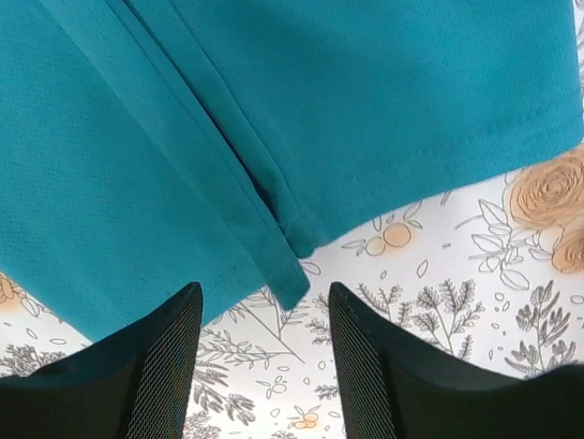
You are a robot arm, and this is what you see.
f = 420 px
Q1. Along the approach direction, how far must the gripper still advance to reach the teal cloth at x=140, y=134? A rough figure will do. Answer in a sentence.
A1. Measured along the approach axis, the fingertips are short of the teal cloth at x=140, y=134 by 4 cm.

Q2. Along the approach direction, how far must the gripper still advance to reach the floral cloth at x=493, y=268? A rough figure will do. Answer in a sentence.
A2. Measured along the approach axis, the fingertips are short of the floral cloth at x=493, y=268 by 3 cm.

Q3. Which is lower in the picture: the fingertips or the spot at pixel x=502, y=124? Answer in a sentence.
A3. In the picture, the fingertips appear lower than the spot at pixel x=502, y=124.

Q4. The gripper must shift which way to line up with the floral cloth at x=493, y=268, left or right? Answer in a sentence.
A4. The floral cloth at x=493, y=268 is positioned to the gripper's right.

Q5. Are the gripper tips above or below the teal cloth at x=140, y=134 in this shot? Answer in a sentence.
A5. In the shot, the gripper tips are below the teal cloth at x=140, y=134.

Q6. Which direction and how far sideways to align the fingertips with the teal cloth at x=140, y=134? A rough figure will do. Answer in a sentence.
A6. The left-right offset of the teal cloth at x=140, y=134 with respect to the end effector is 4 cm left.

